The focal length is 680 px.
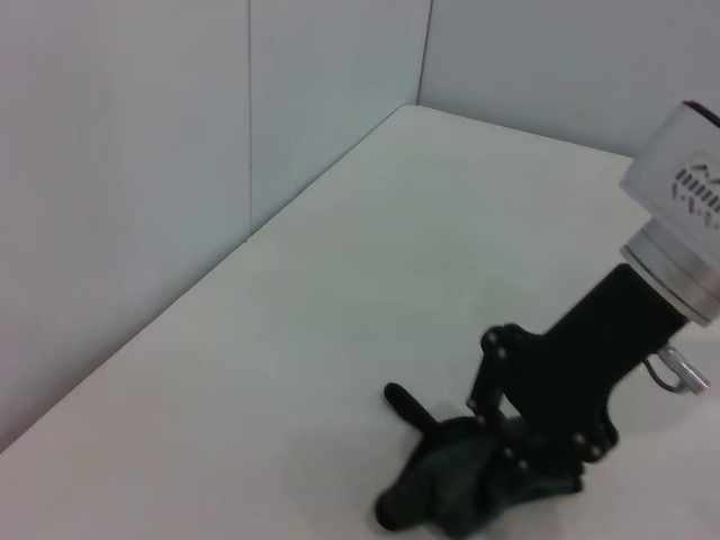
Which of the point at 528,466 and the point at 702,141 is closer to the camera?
the point at 702,141

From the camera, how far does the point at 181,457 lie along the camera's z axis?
0.42 metres

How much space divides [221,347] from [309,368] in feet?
0.22

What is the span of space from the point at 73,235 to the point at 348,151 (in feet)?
1.31

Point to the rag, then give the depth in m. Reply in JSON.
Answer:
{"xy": [450, 487], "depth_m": 0.380}

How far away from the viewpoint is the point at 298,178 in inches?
26.28

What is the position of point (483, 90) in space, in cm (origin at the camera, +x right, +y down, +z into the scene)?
(16.2, -22.8, 85.5)

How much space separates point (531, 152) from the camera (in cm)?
80.3

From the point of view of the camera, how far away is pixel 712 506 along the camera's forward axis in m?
0.42

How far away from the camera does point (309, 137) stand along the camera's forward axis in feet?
2.16

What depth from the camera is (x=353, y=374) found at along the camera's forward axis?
48.6 cm

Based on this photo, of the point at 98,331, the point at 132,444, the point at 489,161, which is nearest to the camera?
the point at 132,444

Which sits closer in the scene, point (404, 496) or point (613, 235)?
point (404, 496)

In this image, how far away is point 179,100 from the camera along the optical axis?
45.8 cm

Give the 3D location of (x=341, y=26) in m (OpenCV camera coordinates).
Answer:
(-0.010, -0.227, 0.632)

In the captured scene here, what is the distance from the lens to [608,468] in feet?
1.44

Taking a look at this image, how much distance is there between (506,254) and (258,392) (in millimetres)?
277

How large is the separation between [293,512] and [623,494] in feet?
0.66
